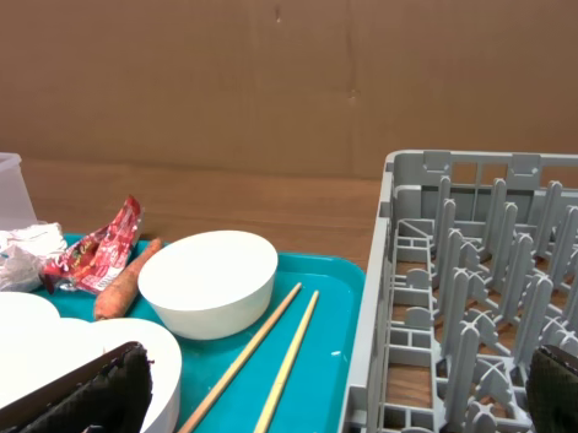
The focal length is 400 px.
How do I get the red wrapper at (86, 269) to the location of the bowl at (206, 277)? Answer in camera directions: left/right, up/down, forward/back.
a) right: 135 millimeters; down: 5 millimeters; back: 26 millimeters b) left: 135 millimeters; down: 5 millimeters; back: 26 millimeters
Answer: a) right: 135 millimeters; down: 5 millimeters; back: 26 millimeters
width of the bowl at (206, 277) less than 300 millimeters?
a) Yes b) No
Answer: a) Yes
